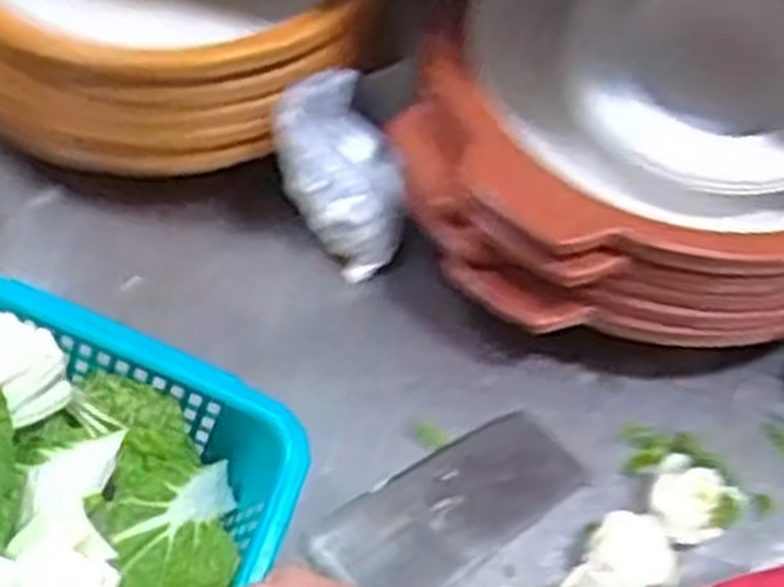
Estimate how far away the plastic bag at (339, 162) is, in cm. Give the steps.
Edges: (298, 83), (379, 273)
True size ≈ 16.0 cm
Apparent size = √((379 − 298)² + (273 − 83)²) = 207 px
Focal length ≈ 1070 px
Distance from the camera = focal length × true size / apparent size = 1070 × 16.0 / 207 = 82.7 cm
